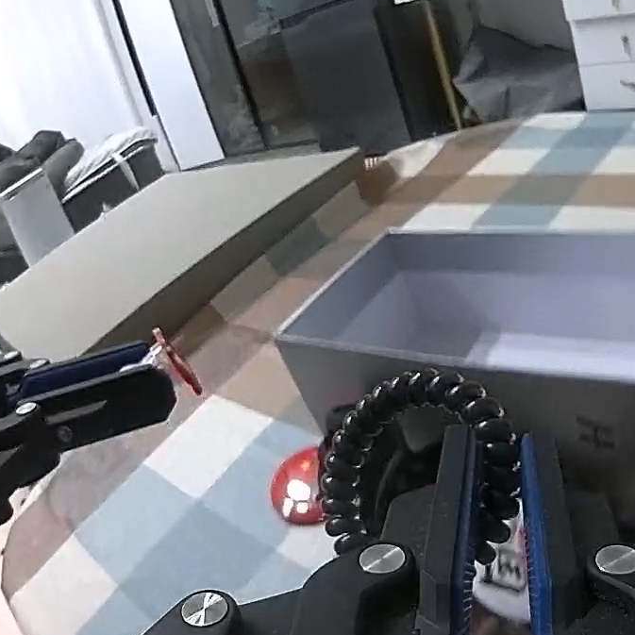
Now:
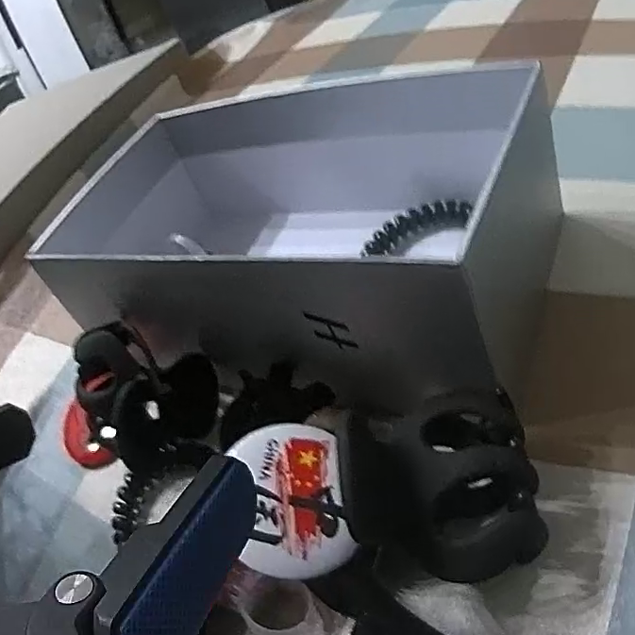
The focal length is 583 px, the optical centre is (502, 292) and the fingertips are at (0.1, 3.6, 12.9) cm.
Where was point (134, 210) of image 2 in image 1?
[362, 310]
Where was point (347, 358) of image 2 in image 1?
[595, 454]
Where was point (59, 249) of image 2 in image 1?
[303, 333]
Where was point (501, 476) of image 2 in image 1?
out of view
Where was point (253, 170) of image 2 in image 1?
[471, 291]
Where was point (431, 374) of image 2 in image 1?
out of view
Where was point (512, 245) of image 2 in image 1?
out of view
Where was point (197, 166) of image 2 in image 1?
[417, 280]
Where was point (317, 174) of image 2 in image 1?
[534, 302]
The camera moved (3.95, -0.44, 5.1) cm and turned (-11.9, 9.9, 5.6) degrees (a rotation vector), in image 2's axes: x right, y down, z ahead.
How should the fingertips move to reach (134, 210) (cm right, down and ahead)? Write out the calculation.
In image 1: (362, 310)
Lens distortion: too large to triangulate
Estimated depth ≈ 22.0 cm
Right of the camera ≈ -16.4 cm
Down from the camera ≈ -3.7 cm
Offset = (right, down, depth) - fingertips = (-16.4, -3.7, 22.0) - (0.1, 3.6, 12.9) = (-16.5, -7.3, 9.1) cm
Would closing now pinch that exact spot? no
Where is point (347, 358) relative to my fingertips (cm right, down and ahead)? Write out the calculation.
In image 1: (595, 454)
Lens distortion: small
Corrected for the turn = (595, 454) rotated by (11.9, -9.9, -5.6) degrees = (501, 323)
Parallax in x = 501 - 347 = 154 px
Pixels from centre = 501 - 502 = -1 px
Depth = (focal length * move right - pixels from centre * move ahead) / parallax = (583 * 3.95 - (-1) * 5.1) / 154 = (2302.85 - (-5.1)) / 154 = 2307.95 / 154 = 15.0 cm
Right of the camera = (x - centre x) * depth / focal length = (347 - 502) * 15.0 / 583 = -4.0 cm
Down from the camera = (y - centre y) * depth / focal length = (358 - 292) * 15.0 / 583 = 1.7 cm
Offset = (right, down, depth) - fingertips = (-4.0, 1.7, 15.0) - (0.1, 3.6, 12.9) = (-4.1, -1.9, 2.1) cm
Would closing now pinch that exact spot? no
